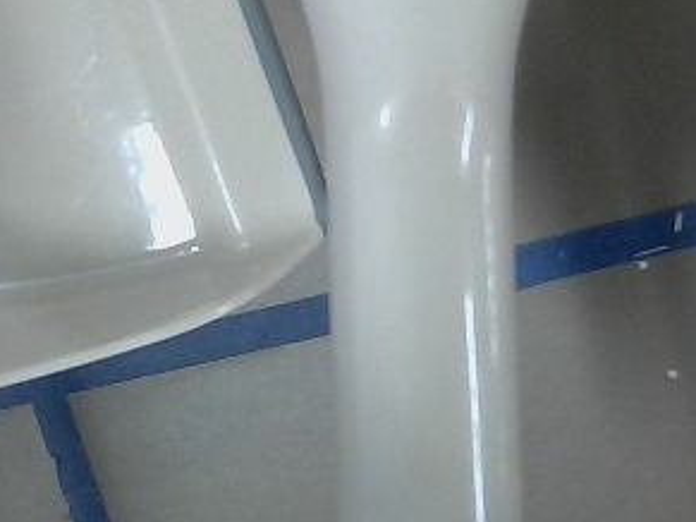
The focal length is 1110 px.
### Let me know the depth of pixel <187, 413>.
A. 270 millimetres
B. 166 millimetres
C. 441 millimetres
A

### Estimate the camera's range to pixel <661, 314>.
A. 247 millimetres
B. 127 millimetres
A

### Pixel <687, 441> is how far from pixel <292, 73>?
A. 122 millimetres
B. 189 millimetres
A

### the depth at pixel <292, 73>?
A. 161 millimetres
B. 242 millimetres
B

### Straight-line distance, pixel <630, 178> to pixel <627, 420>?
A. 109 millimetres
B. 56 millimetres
B

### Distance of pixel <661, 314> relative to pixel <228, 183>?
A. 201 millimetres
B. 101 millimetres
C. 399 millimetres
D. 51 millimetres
B

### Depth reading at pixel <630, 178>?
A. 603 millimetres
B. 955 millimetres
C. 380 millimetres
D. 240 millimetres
D

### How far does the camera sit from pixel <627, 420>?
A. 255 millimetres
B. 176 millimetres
A

